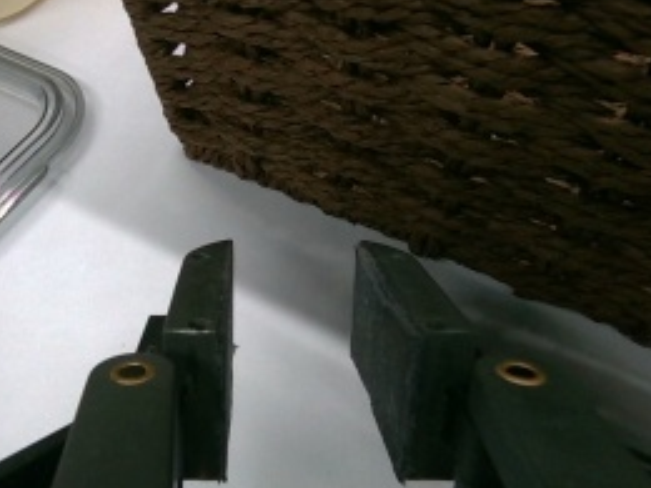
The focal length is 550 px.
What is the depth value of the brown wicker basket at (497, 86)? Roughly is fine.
About 10 cm.

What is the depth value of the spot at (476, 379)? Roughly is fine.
About 7 cm.

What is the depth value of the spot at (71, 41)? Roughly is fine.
About 21 cm.

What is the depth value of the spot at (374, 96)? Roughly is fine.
About 12 cm.

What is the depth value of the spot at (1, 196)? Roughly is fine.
About 16 cm.

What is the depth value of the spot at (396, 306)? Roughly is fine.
About 8 cm.

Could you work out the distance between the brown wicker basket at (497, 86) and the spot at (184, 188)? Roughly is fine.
Approximately 10 cm.

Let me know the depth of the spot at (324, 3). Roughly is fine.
Roughly 11 cm from the viewpoint.

